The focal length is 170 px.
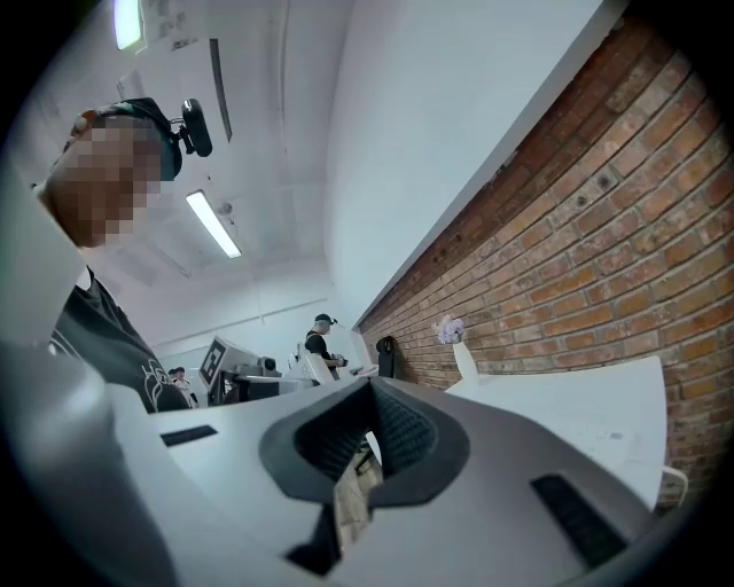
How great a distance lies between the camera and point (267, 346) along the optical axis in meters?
2.66

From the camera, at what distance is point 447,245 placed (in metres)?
0.77

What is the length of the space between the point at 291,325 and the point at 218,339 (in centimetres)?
295.0

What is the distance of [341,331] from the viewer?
117.18 inches

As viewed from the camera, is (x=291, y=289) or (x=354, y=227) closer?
(x=354, y=227)

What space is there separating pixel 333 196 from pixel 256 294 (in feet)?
7.53

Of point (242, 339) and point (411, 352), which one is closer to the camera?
point (411, 352)

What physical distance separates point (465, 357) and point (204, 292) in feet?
13.56

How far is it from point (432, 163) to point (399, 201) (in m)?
0.27

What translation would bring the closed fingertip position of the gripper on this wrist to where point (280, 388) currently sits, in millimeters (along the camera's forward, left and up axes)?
(43, 79, -42)

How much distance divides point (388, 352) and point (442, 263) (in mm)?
1045

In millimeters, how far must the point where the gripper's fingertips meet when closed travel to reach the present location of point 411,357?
1462

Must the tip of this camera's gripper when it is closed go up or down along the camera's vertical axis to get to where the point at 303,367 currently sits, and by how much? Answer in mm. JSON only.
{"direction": "down", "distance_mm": 29}

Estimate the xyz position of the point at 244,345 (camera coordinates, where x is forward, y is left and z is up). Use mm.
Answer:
(2574, 2101, -908)

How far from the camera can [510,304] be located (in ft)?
1.77

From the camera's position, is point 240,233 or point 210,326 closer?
point 240,233

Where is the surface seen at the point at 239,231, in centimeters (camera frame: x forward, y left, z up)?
(222.2, 194.9, 96.0)

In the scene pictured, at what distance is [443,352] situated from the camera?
3.278ft

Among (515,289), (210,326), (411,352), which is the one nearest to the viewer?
(515,289)

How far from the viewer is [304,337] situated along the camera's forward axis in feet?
9.38

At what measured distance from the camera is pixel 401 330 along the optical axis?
4.847 ft

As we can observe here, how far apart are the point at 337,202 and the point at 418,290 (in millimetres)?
1336

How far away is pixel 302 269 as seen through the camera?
3.29 metres

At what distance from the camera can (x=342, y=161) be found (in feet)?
4.30

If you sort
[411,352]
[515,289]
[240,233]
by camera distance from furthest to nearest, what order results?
[240,233], [411,352], [515,289]

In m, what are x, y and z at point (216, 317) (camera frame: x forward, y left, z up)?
(2.601, 2.778, -0.438)

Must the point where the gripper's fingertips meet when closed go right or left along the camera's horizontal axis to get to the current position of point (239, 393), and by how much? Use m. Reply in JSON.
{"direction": "left", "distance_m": 0.144}
